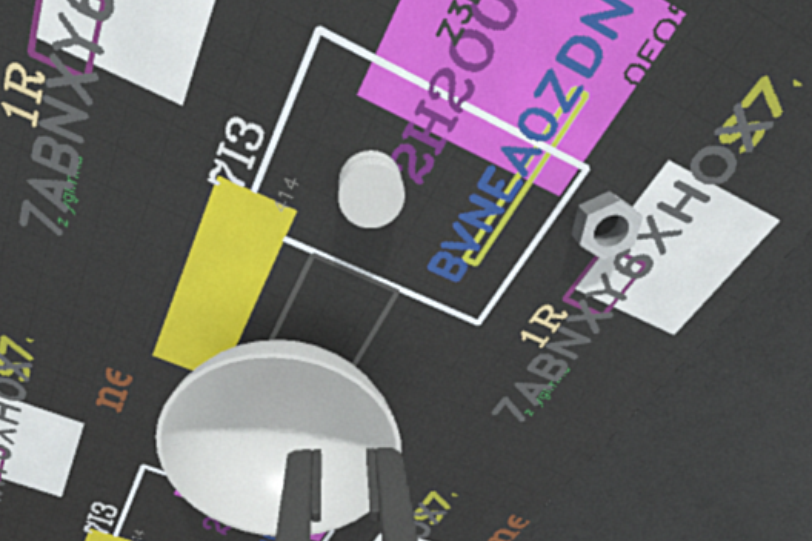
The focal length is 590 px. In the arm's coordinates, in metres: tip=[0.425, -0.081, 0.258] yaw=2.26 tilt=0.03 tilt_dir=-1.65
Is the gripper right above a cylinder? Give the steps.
Cylinder: pixel (371, 189)
Spot straight below the gripper: (345, 196)
Error right in the image ≈ 0.014 m
Error up in the image ≈ 0.003 m
Image right, in the arm's axes = (cos(yaw), sin(yaw)) = (cos(2.26), sin(2.26)) = (-0.636, 0.772)
Image up, in the arm's axes = (-sin(yaw), cos(yaw)) = (-0.772, -0.636)
Move = error right * image right + error up * image up = 0.014 * (-0.636, 0.772) + 0.003 * (-0.772, -0.636) = (-0.011, 0.009) m
Target = tip + move = (0.425, -0.081) + (-0.011, 0.009) = (0.414, -0.072) m
Length of the move = sqrt((-0.011)^2 + 0.009^2) = 0.014 m
Lined up (within 0.02 m)? 0.014 < 0.02, so yes
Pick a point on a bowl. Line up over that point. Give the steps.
Bowl: pixel (266, 420)
Spot straight below the gripper: (345, 196)
Error right in the image ≈ -0.064 m
Error up in the image ≈ -0.182 m
Image right, in the arm's axes = (cos(yaw), sin(yaw)) = (cos(2.26), sin(2.26)) = (-0.636, 0.772)
Image up, in the arm's axes = (-sin(yaw), cos(yaw)) = (-0.772, -0.636)
Move = error right * image right + error up * image up = -0.064 * (-0.636, 0.772) + (-0.182) * (-0.772, -0.636) = (0.181, 0.066) m
Target = tip + move = (0.425, -0.081) + (0.181, 0.066) = (0.606, -0.015) m
Length of the move = sqrt(0.181^2 + 0.066^2) = 0.193 m
Already lined up (within 0.02 m)? 0.193 >= 0.02, so no
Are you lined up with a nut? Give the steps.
Nut: pixel (615, 235)
Spot straight below the gripper: (345, 196)
Error right in the image ≈ 0.163 m
Error up in the image ≈ -0.036 m
Image right, in the arm's axes = (cos(yaw), sin(yaw)) = (cos(2.26), sin(2.26)) = (-0.636, 0.772)
Image up, in the arm's axes = (-sin(yaw), cos(yaw)) = (-0.772, -0.636)
Move = error right * image right + error up * image up = 0.163 * (-0.636, 0.772) + (-0.036) * (-0.772, -0.636) = (-0.076, 0.149) m
Target = tip + move = (0.425, -0.081) + (-0.076, 0.149) = (0.349, 0.068) m
Length of the move = sqrt((-0.076)^2 + 0.149^2) = 0.167 m
Lined up (within 0.02 m)? 0.167 >= 0.02, so no
